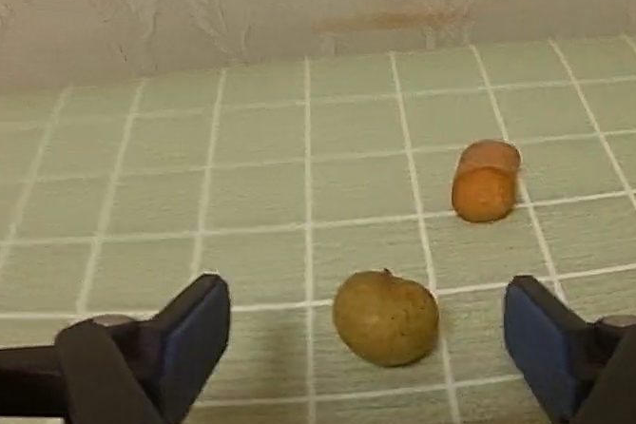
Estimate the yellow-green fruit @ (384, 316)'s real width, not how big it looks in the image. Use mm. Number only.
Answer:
27
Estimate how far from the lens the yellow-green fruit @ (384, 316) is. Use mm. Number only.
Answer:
174
